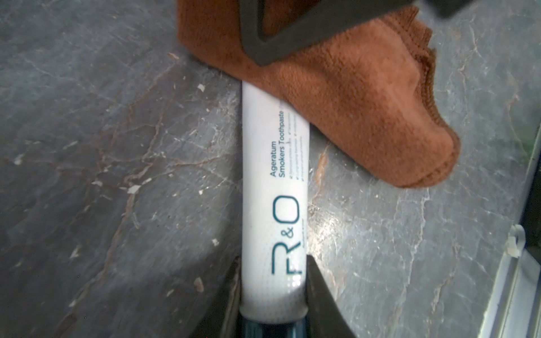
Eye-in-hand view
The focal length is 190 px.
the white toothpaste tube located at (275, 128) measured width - 1.2 inches
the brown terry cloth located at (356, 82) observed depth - 3.6 inches
